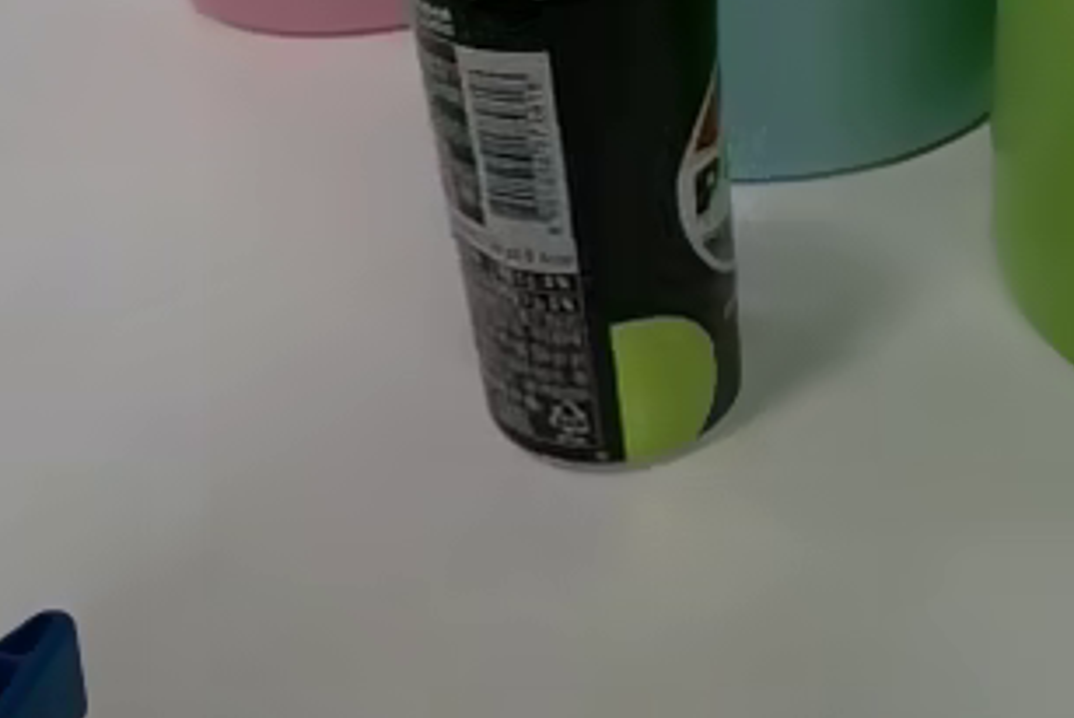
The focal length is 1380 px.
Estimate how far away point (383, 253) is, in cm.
33.1
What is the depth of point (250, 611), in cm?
24.0
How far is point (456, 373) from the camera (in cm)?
28.9
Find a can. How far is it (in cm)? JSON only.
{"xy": [575, 155], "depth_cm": 21.9}
